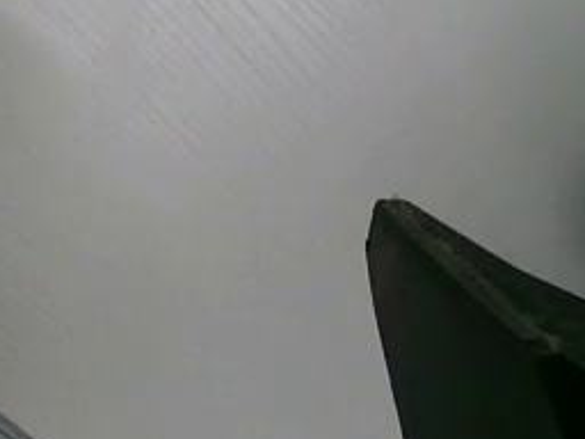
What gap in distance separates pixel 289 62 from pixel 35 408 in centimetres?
17.8

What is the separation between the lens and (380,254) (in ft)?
0.49

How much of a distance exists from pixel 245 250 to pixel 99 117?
87mm

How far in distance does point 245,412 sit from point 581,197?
0.19 metres

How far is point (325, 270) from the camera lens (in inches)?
16.05

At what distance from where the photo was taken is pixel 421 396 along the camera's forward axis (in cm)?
13.1

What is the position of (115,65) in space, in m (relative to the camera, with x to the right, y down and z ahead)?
(-0.070, -0.061, 0.347)

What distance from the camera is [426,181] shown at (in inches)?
16.39

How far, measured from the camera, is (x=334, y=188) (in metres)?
0.40

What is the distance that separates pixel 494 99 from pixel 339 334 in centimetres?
12.7

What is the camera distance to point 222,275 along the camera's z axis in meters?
0.39

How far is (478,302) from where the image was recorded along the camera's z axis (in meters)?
0.11

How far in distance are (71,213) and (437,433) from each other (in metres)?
0.26

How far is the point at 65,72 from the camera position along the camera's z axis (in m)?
0.34

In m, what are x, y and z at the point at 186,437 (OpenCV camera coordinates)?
(-0.047, 0.094, 0.401)

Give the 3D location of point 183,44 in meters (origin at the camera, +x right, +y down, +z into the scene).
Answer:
(-0.044, -0.070, 0.356)

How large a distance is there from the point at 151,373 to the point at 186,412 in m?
0.03

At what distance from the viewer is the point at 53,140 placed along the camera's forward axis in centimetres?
34.5
